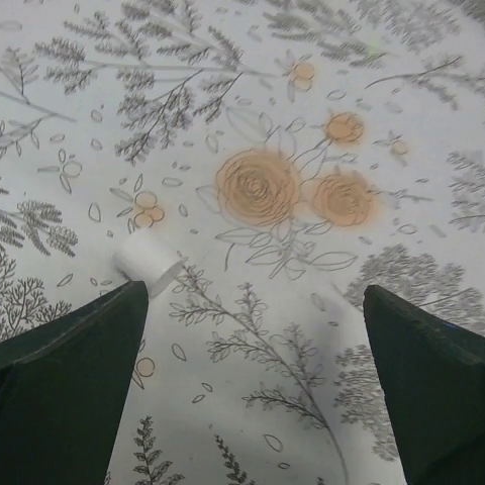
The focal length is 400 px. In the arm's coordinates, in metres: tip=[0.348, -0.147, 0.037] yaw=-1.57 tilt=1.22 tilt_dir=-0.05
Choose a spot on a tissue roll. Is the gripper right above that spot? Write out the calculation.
Tissue roll: pixel (142, 257)
Spot straight below the gripper: (247, 304)
Offset right in the image ≈ -0.044 m
Offset up in the image ≈ 0.017 m
Image right, in the arm's axes = (cos(yaw), sin(yaw)) = (cos(-1.57), sin(-1.57)) = (0.001, -1.000)
Image up, in the arm's axes = (-sin(yaw), cos(yaw)) = (1.000, 0.001)
Move = offset right × image right + offset up × image up = -0.044 × (0.001, -1.000) + 0.017 × (1.000, 0.001) = (0.017, 0.044) m
New position = tip + move = (0.348, -0.147) + (0.017, 0.044) = (0.365, -0.103) m
Distance to move = √(0.017² + 0.044²) = 0.047 m
Lined up (within 0.02 m)? 0.047 ≥ 0.02, so no
